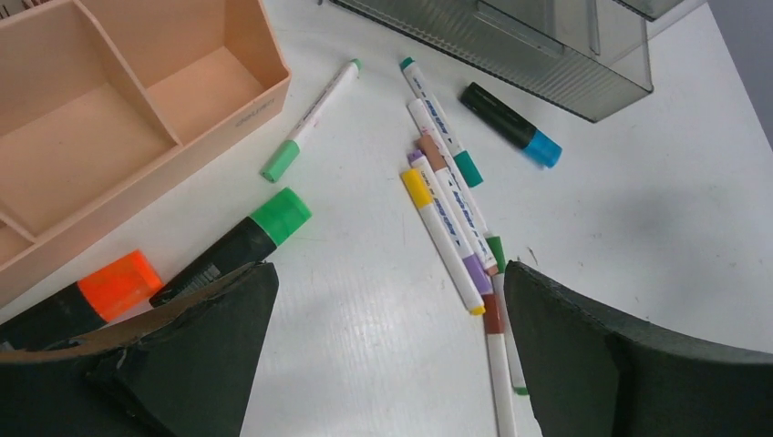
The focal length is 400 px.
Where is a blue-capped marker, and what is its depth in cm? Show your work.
Pixel: (510, 125)
Opposite edges: (465, 90), (557, 162)
Apparent span = sqrt((557 - 465)^2 + (162 - 90)^2) = 117 px
Actual span: about 10.6 cm
Distance from the camera = focal length * actual span / apparent span = 400 * 10.6 / 117 = 36.2 cm
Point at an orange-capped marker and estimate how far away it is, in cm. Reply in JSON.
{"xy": [100, 287], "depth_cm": 20.7}
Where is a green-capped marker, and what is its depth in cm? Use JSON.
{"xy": [242, 246], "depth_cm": 24.0}
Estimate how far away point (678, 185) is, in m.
0.448
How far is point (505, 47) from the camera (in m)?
0.272
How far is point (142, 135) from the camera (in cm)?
22.3
